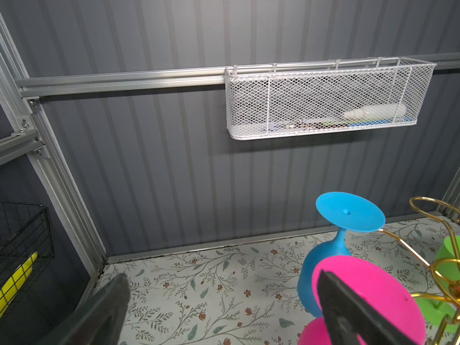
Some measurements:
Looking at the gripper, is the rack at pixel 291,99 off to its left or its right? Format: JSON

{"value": "right"}

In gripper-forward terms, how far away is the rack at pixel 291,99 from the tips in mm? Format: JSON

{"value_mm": 336}

